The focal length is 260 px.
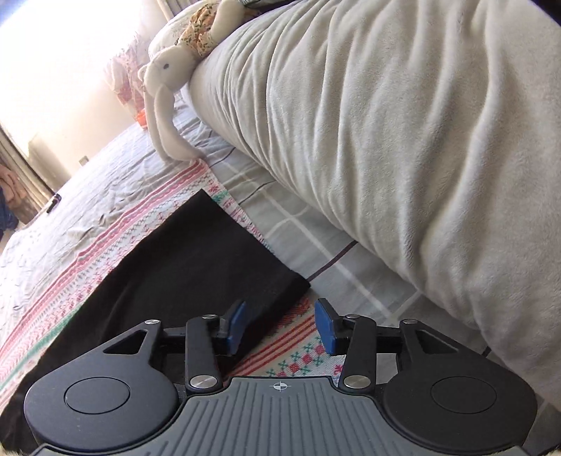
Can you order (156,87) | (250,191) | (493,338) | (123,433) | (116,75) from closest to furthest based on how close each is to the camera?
(123,433), (493,338), (250,191), (156,87), (116,75)

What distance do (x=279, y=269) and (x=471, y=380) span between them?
177mm

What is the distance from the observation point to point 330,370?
158 mm

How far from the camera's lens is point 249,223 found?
0.273 meters

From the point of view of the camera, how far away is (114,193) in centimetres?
51.3

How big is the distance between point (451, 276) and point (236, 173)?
1.017 feet

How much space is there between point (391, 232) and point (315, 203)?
7.2 centimetres

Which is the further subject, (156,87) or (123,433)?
(156,87)

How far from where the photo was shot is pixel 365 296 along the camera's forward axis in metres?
0.182

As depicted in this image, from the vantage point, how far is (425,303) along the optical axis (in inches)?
6.31

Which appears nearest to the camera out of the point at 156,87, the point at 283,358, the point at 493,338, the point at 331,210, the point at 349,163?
the point at 493,338

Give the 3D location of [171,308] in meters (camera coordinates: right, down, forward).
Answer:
(-0.094, 0.057, 0.206)

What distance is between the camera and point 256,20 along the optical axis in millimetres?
211

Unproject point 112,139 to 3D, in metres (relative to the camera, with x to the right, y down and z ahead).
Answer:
(-1.463, -0.887, 1.779)

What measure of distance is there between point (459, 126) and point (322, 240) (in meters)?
0.172

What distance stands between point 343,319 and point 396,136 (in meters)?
0.072

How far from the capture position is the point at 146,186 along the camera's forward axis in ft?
1.447

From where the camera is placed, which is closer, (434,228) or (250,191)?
(434,228)

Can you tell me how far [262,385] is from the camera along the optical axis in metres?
0.058

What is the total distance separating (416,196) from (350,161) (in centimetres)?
3.6

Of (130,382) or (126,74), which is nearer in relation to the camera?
(130,382)

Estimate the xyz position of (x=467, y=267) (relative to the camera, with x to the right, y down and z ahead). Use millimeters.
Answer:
(63, 8, 72)

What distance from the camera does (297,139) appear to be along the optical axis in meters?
0.142
